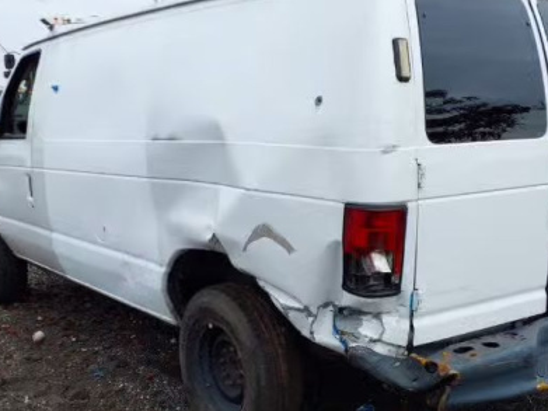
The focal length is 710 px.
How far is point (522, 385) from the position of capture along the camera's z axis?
9.53 ft

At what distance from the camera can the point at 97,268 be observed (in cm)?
456

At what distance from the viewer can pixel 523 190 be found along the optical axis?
10.3 feet

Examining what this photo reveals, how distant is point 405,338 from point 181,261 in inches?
57.8

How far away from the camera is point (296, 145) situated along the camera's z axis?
3.02 m

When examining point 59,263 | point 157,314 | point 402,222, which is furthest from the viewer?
point 59,263

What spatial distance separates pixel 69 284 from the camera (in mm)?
6853

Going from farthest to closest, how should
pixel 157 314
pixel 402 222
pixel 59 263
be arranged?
pixel 59 263 → pixel 157 314 → pixel 402 222

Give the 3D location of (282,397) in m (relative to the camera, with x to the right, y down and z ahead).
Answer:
(0.04, 0.90, 3.25)

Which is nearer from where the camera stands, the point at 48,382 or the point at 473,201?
the point at 473,201

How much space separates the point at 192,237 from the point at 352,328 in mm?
1081

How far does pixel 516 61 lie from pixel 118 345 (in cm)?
344

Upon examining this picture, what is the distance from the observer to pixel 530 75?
3.28m

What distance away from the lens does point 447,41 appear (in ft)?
9.90

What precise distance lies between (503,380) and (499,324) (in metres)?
0.34

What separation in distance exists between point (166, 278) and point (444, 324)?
163cm

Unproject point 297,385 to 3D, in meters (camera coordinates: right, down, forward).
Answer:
(0.11, 0.85, 3.28)

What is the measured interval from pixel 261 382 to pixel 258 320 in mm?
286

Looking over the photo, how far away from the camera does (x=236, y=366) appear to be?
11.8 feet

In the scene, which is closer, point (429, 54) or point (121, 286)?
point (429, 54)

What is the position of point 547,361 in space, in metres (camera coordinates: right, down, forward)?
(1.22, 0.69, 3.07)

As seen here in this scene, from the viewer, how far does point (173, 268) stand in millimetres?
3866

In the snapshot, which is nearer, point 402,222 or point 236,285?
point 402,222
